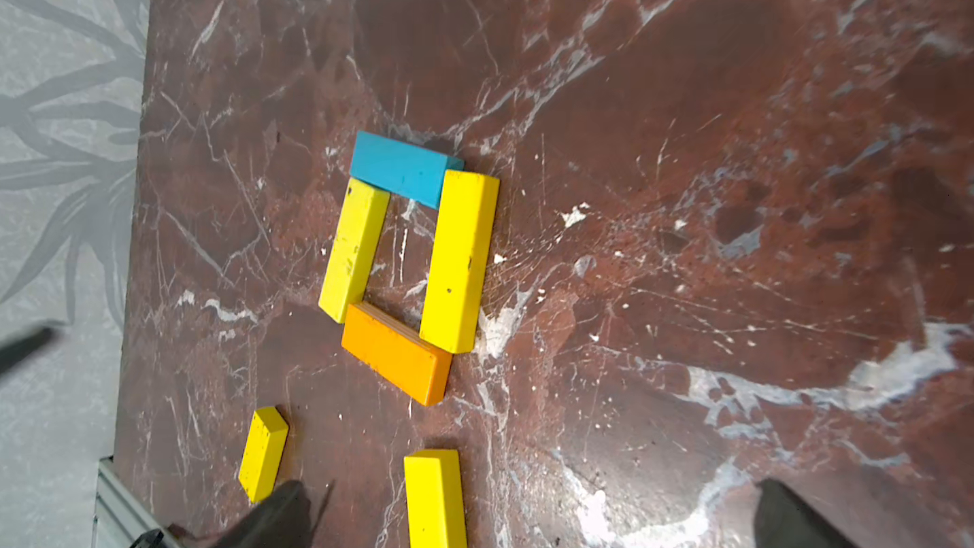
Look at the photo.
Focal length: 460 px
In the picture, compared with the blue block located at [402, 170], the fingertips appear lower.
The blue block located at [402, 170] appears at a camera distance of 28.0 cm.
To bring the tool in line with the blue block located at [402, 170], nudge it left.
